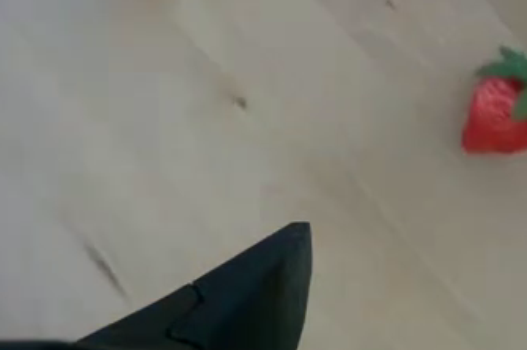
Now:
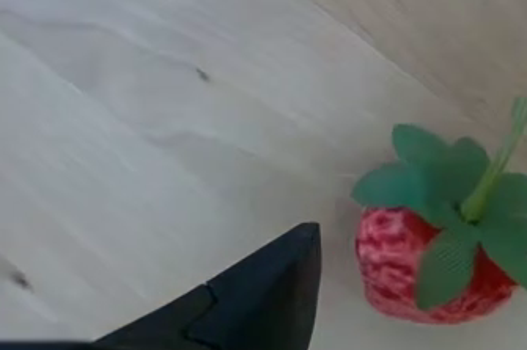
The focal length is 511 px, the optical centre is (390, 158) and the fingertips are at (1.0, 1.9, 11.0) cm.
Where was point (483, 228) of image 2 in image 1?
out of view
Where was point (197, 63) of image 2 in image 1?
out of view
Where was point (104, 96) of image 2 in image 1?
[329, 5]
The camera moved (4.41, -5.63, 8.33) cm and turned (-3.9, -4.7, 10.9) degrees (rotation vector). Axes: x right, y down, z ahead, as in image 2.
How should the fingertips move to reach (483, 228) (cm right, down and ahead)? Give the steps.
Match in image 1: out of view, so can't triangulate
Depth by eye ≈ 9.8 cm
Right of the camera = (x - centre x) * depth / focal length = (483 - 390) * 9.8 / 511 = 1.8 cm
Down from the camera = (y - centre y) * depth / focal length = (228 - 158) * 9.8 / 511 = 1.3 cm
From the fingertips = (right, down, depth) - fingertips = (1.8, 1.3, 9.8) - (1.0, 1.9, 11.0) = (0.8, -0.6, -1.2) cm
Would closing now pinch that exact spot? yes
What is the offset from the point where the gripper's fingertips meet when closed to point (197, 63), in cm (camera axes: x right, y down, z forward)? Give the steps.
Match in image 1: out of view, so can't triangulate
Depth by eye ≈ 11.1 cm
Right of the camera = (x - centre x) * depth / focal length = (197 - 390) * 11.1 / 511 = -4.2 cm
Down from the camera = (y - centre y) * depth / focal length = (63 - 158) * 11.1 / 511 = -2.1 cm
From the fingertips = (right, down, depth) - fingertips = (-4.2, -2.1, 11.1) - (1.0, 1.9, 11.0) = (-5.2, -4.0, 0.1) cm
Would closing now pinch that exact spot? no
